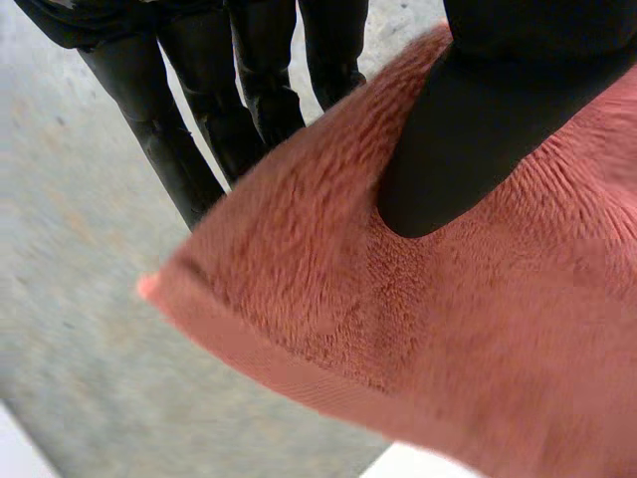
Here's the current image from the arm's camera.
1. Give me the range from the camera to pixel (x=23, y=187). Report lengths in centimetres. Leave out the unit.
59.7
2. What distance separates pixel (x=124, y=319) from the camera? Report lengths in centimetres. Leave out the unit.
59.4
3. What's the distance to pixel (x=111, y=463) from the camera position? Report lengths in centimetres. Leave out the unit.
56.4
